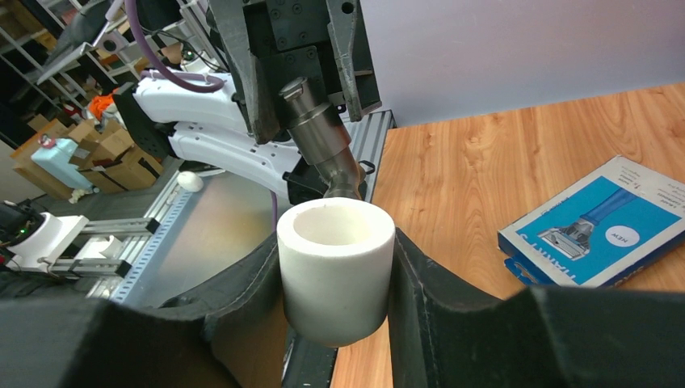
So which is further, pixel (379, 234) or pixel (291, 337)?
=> pixel (291, 337)
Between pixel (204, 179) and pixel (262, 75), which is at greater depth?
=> pixel (204, 179)
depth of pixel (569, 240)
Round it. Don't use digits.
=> thirty-nine centimetres
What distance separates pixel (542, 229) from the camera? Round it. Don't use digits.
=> forty-one centimetres
